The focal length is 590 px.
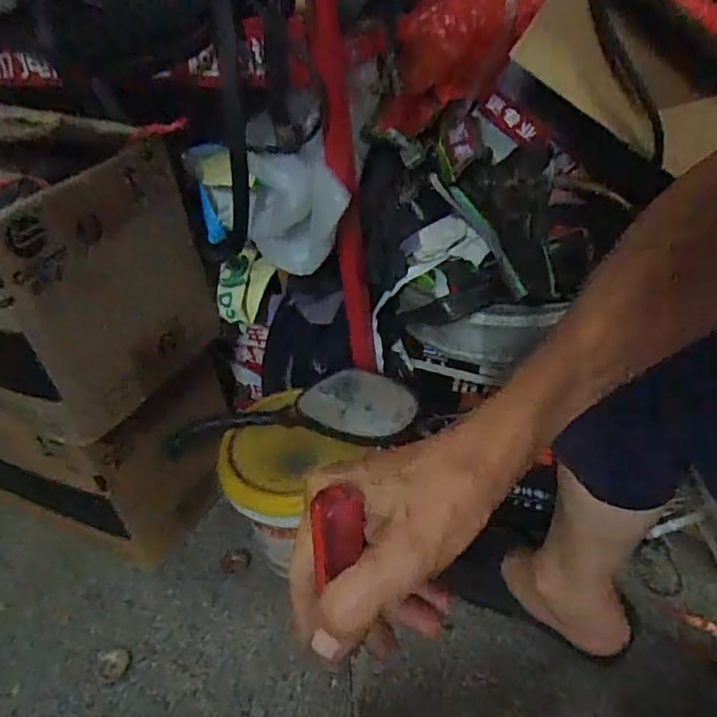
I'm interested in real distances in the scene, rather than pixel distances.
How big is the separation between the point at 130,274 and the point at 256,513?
0.268 m

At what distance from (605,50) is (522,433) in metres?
0.390

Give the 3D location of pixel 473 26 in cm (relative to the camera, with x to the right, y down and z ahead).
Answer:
(11.2, -32.3, 57.7)

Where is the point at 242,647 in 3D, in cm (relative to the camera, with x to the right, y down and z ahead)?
(-12.7, 31.7, 65.0)

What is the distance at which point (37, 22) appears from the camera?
52.0cm

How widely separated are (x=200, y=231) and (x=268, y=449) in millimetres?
245

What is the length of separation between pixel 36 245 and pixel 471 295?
38.9 cm

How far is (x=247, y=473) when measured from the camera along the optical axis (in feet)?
2.046

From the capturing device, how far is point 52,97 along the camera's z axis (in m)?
0.620

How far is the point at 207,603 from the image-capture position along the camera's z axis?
2.273 feet

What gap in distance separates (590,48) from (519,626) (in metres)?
0.565

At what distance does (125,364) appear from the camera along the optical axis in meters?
0.575

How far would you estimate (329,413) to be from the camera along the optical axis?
630 millimetres

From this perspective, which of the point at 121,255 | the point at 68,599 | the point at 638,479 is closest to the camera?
the point at 638,479

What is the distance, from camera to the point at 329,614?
0.233 m

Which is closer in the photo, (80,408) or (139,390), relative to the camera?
(80,408)

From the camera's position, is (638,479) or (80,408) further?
(80,408)

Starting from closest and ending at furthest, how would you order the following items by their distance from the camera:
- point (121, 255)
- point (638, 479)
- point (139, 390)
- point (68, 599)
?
point (638, 479) < point (121, 255) < point (139, 390) < point (68, 599)

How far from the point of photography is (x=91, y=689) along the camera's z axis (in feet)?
2.056

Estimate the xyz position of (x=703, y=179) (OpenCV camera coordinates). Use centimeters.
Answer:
(16.4, -8.5, 28.1)

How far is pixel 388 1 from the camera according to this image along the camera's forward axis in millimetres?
551

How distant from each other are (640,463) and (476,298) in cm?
21.4
